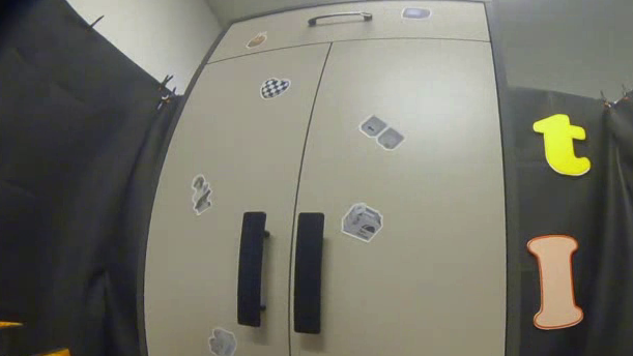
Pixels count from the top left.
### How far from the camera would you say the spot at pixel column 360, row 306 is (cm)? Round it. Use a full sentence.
The range from the camera to the spot at pixel column 360, row 306 is 34 cm.

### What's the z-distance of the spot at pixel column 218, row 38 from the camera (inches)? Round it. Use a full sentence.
In this image, the depth of the spot at pixel column 218, row 38 is roughly 25 in.

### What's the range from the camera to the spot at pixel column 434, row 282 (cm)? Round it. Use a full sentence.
The spot at pixel column 434, row 282 lies at roughly 32 cm from the camera.

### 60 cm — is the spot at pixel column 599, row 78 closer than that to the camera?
No.

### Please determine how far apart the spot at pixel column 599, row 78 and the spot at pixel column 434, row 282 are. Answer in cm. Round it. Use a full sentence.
As the crow flies, the spot at pixel column 599, row 78 to the spot at pixel column 434, row 282 is 123 cm.

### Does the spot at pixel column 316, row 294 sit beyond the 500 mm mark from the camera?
No.

